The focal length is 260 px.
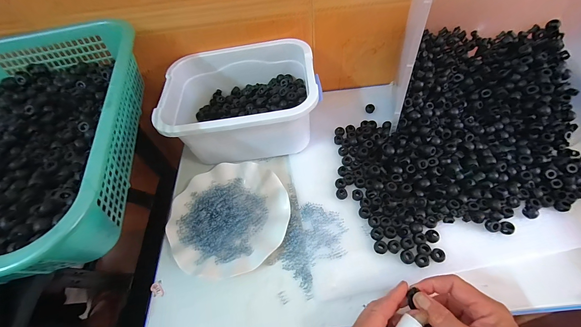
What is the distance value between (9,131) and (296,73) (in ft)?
1.430

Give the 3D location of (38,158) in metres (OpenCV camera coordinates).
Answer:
(-0.337, -0.007, 0.353)

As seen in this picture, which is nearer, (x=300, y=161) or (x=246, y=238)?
(x=246, y=238)

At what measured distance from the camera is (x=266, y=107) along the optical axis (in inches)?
17.30

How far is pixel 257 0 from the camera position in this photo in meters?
0.414

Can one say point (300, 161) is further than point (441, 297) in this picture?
Yes

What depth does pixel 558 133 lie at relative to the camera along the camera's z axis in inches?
16.06

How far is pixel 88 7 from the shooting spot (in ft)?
1.362

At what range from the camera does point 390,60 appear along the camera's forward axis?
529 mm

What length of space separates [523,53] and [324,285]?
1.637 ft

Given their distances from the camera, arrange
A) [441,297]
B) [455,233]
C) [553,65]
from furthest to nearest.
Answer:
1. [553,65]
2. [455,233]
3. [441,297]

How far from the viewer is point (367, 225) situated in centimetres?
37.6

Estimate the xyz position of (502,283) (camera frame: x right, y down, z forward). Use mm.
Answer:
(274, 155, 330)

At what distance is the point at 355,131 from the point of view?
47.3cm

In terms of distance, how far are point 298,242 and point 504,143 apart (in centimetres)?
37.6

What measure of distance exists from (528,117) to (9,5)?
0.829m

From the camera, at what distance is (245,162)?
1.490 feet

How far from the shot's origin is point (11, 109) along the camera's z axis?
0.381 meters

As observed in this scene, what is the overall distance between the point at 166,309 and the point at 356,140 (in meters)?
0.382

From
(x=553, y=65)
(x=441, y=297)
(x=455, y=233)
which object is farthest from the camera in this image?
(x=553, y=65)

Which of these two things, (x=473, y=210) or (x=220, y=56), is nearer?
(x=473, y=210)

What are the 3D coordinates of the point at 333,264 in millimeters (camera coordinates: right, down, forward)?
(59, 139, 352)

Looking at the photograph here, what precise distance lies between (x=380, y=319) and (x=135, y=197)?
1.700 ft
